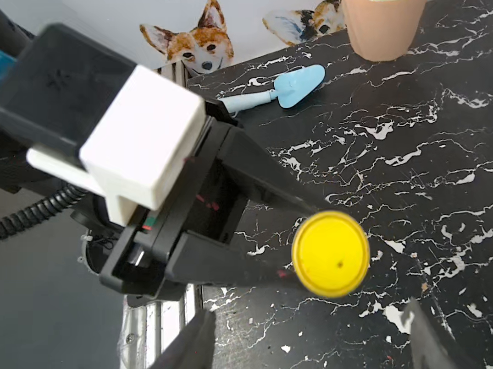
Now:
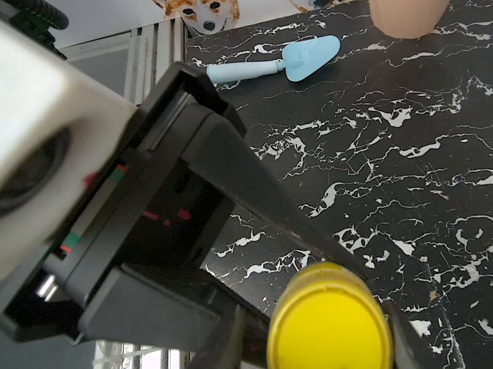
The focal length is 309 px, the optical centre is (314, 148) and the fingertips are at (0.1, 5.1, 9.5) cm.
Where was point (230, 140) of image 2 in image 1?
[251, 142]
